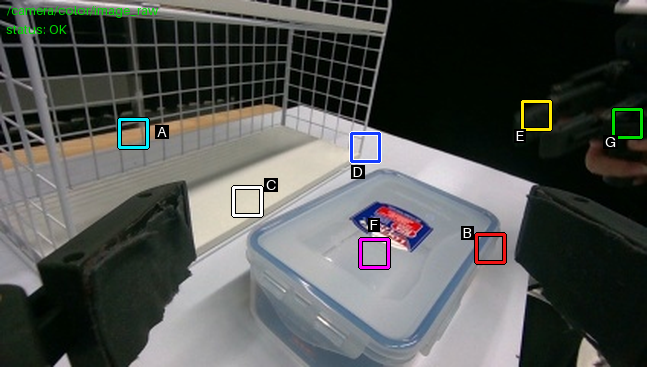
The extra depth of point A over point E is one hundred eighty-four millimetres.
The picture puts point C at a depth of three hundred fifty-two millimetres.
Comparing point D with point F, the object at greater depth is point D.
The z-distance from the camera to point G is two hundred forty-one millimetres.
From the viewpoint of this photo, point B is two hundred fifty-seven millimetres away.
